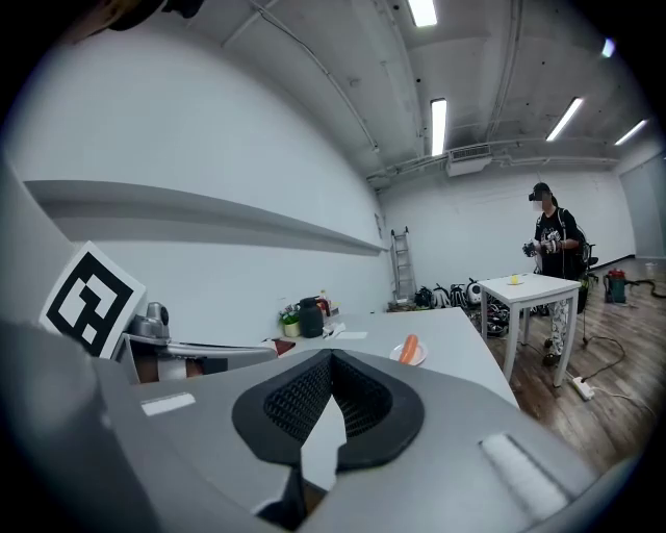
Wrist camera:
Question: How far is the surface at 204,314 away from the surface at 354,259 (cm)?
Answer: approximately 166.5 cm

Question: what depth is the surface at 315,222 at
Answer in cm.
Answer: approximately 114.2 cm

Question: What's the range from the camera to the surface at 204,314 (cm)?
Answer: approximately 54.7 cm

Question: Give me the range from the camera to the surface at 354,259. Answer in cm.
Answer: approximately 196.8 cm

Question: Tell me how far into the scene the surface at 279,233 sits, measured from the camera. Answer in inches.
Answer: approximately 39.5 in

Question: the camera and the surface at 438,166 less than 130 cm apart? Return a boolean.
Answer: false

